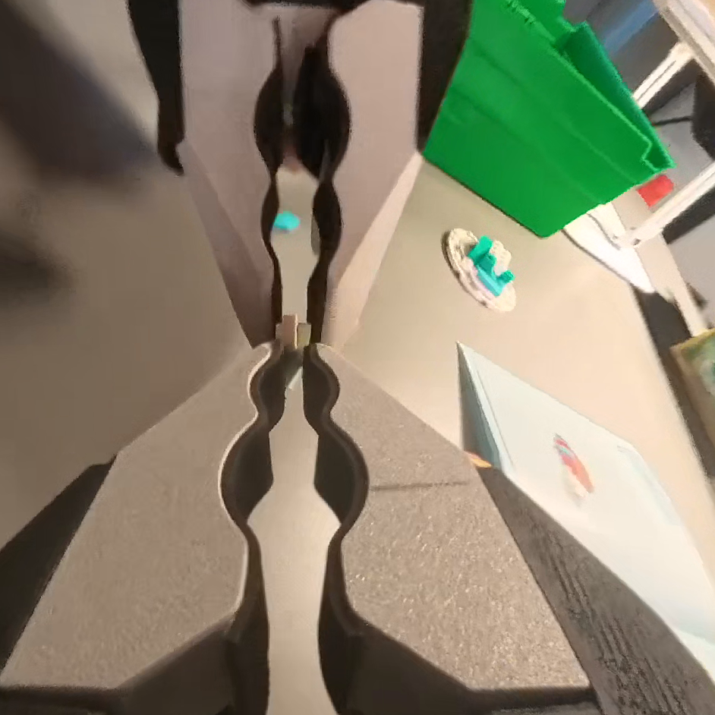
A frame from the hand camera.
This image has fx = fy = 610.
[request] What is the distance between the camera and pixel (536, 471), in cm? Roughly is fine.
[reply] about 31cm
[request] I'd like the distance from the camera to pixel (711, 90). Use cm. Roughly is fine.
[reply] about 162cm
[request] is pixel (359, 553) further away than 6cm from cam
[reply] yes
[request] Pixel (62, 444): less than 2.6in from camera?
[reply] no
